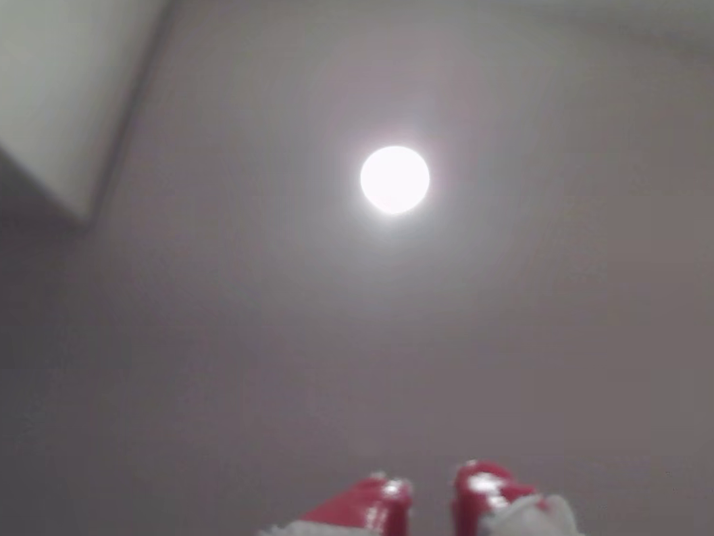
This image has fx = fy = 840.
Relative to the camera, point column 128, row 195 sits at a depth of 62.1 centimeters.
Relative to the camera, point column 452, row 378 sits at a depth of 58.0 centimeters.
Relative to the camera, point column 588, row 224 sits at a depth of 60.2 centimeters.
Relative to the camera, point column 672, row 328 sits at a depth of 58.2 centimeters.
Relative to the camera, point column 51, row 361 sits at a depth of 59.3 centimeters.
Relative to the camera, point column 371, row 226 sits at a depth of 60.7 centimeters.
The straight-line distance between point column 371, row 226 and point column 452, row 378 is 12.5 centimeters.
